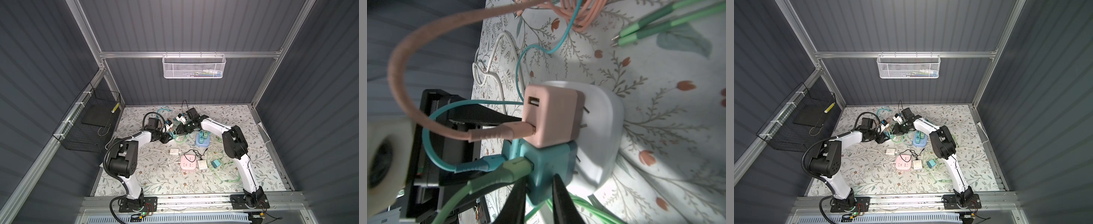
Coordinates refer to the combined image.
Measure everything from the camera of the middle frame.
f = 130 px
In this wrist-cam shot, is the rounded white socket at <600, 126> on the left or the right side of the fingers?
Right
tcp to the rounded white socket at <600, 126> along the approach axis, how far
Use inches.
0.7 inches
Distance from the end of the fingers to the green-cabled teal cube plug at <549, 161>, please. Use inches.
0.8 inches
